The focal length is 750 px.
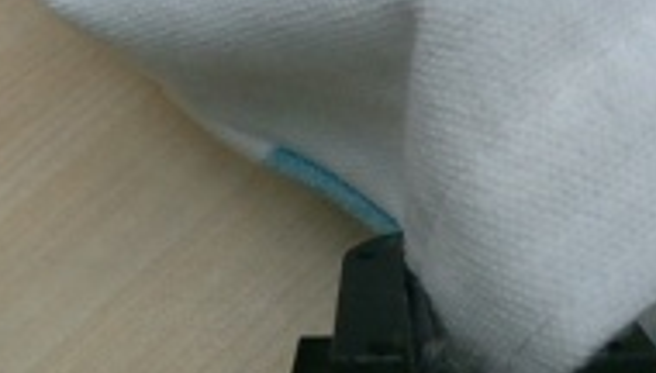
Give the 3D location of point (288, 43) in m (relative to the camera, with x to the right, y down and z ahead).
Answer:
(-0.005, -0.021, 0.113)

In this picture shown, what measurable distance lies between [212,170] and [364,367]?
0.088 meters

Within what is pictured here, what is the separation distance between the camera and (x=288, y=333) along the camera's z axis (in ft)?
0.475

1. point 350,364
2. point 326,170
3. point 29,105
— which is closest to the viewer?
point 350,364

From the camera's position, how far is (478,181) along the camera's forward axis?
8.5cm

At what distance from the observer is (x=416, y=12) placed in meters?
0.095

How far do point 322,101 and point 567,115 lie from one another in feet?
0.160

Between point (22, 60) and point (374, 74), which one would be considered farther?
point (22, 60)

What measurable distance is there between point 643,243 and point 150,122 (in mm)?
109

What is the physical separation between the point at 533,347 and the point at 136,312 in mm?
92

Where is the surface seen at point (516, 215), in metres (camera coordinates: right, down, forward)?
(0.021, 0.003, 0.083)

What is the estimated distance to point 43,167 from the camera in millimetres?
161

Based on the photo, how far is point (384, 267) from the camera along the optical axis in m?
0.095

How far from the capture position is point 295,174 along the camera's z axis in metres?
0.140

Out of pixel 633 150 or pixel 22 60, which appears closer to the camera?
pixel 633 150

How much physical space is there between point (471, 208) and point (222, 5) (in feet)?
0.178

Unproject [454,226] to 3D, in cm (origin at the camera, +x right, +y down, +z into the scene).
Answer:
(1.5, 0.5, 8.7)

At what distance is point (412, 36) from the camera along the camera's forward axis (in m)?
0.097

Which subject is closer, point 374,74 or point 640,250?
point 640,250

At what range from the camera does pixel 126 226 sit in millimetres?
155

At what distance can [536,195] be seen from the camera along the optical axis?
0.083 metres

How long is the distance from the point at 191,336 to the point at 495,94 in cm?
8.5

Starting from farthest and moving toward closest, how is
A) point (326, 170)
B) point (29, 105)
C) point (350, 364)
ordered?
point (29, 105) → point (326, 170) → point (350, 364)
